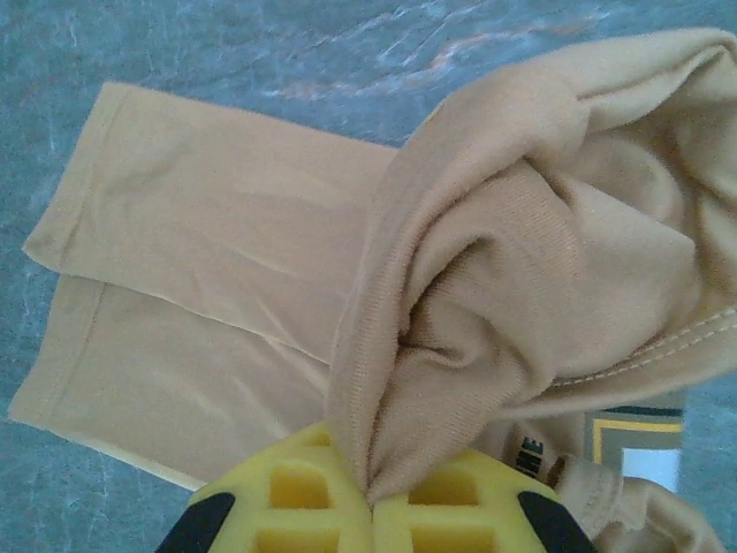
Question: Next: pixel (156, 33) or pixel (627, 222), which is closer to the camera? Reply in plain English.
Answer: Should be pixel (627, 222).

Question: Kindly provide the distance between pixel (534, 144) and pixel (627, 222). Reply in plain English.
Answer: Roughly 27mm in a straight line.

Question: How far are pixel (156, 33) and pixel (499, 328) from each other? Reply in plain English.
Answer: I'd say 280mm.

